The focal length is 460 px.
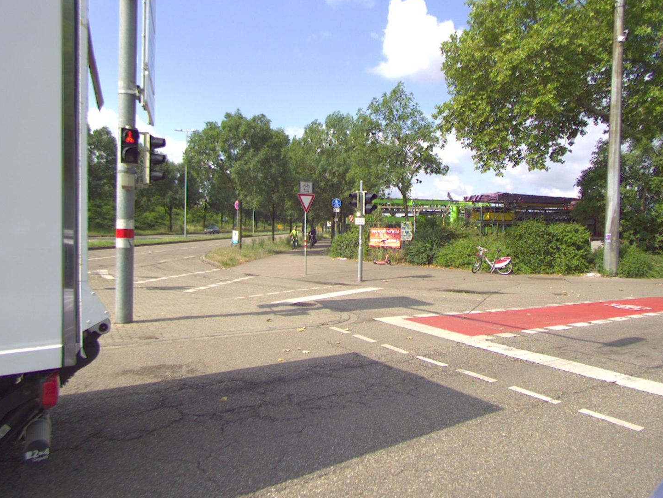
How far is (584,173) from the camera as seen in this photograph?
22210mm

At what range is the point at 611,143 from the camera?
1792cm

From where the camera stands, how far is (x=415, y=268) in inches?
808

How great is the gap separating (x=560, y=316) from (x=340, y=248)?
55.7ft

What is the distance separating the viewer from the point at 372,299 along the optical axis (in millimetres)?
11745

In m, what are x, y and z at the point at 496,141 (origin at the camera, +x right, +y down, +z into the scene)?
(7.40, -4.65, 20.58)

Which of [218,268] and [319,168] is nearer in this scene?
[218,268]

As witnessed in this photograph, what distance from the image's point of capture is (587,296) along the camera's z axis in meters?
13.2

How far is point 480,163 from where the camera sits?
22.1 meters

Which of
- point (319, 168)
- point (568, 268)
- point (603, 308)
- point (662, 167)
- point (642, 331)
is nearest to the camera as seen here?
point (642, 331)

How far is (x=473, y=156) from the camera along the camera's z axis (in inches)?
869

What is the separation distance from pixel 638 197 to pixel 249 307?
18.1 m

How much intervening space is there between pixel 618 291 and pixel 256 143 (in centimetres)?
1948

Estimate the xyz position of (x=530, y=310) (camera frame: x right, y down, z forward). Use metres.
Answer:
(4.57, 1.34, 10.62)

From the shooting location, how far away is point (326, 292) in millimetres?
13238

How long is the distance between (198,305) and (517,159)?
1663cm

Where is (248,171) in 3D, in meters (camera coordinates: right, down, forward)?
(-4.65, -4.13, 25.26)

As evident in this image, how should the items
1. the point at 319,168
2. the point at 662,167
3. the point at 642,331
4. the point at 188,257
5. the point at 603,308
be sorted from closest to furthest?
1. the point at 642,331
2. the point at 603,308
3. the point at 662,167
4. the point at 188,257
5. the point at 319,168

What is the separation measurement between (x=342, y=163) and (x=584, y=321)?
21938 millimetres

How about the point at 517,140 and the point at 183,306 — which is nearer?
the point at 183,306

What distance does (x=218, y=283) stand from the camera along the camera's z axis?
15280 mm

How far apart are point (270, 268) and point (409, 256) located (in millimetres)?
6720

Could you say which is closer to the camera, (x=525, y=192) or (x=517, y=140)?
(x=517, y=140)
